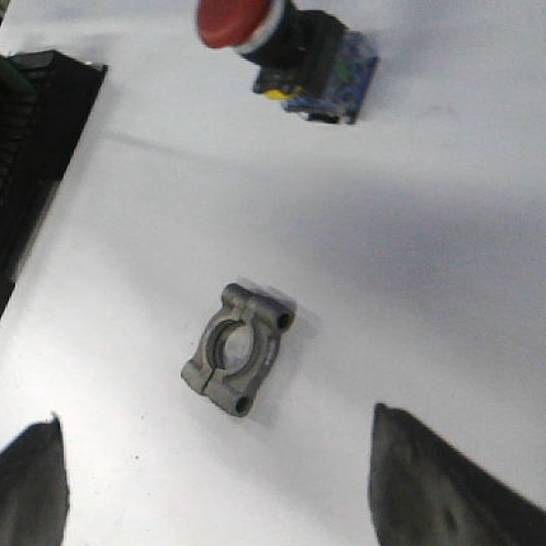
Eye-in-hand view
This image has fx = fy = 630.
Distance from the fingertips to the grey clamp block: 155 millimeters.
